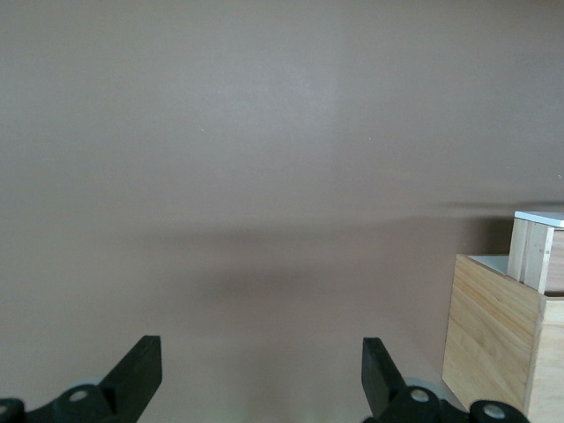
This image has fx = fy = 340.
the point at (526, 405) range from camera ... 45 cm.
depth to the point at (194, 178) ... 56 cm.
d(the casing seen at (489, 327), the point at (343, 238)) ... 26 cm.
